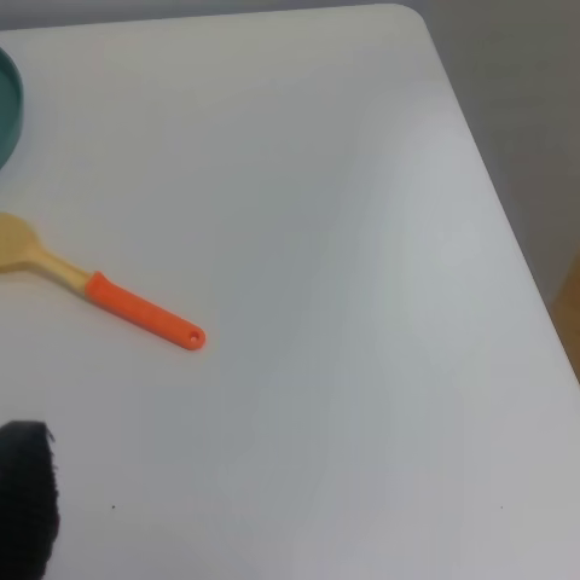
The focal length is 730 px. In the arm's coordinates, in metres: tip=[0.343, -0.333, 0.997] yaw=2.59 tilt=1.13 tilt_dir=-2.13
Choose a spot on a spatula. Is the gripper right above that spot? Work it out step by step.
Spatula: pixel (83, 289)
Going straight down, the gripper lands: below the image
Error right in the image ≈ -0.140 m
Error up in the image ≈ 0.244 m
Image right, in the arm's axes = (cos(yaw), sin(yaw)) = (cos(2.59), sin(2.59)) = (-0.852, 0.524)
Image up, in the arm's axes = (-sin(yaw), cos(yaw)) = (-0.524, -0.852)
Move = error right × image right + error up × image up = -0.140 × (-0.852, 0.524) + 0.244 × (-0.524, -0.852) = (-0.009, -0.281) m
New position = tip + move = (0.343, -0.333) + (-0.009, -0.281) = (0.334, -0.614) m
Distance to move = √((-0.009)² + (-0.281)²) = 0.281 m
Lined up (within 0.02 m)? 0.281 ≥ 0.02, so no
